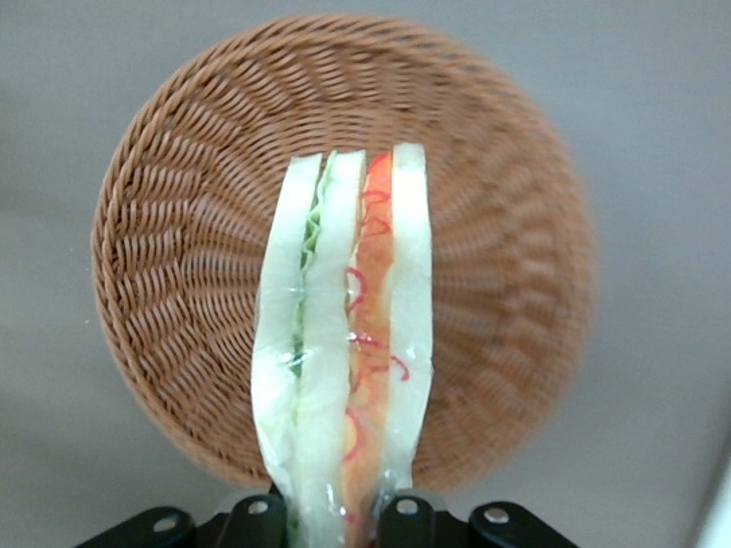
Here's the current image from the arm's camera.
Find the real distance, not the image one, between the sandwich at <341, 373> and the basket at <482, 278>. 8.5 inches
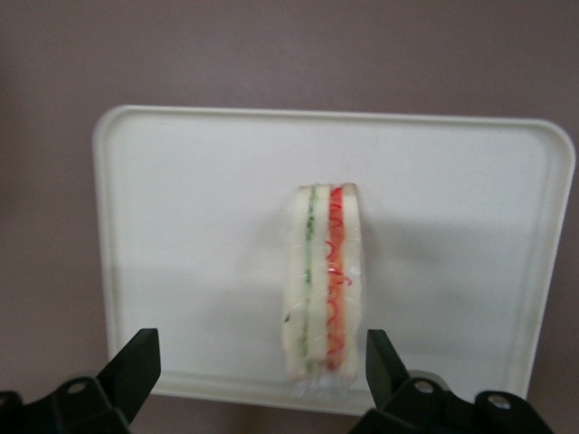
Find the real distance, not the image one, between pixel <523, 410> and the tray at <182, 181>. 11.0 inches
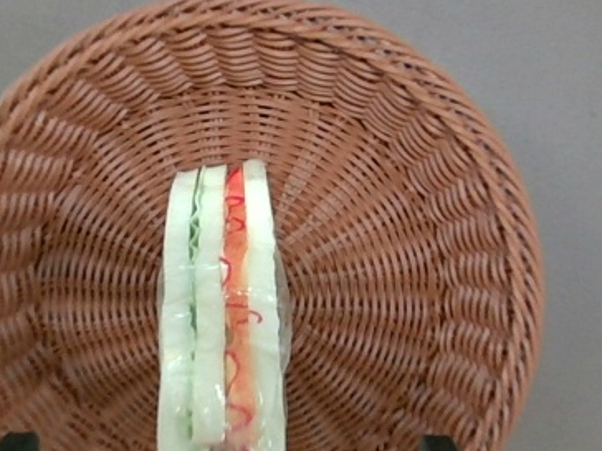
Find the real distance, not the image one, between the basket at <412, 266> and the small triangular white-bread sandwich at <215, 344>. 5.2 inches
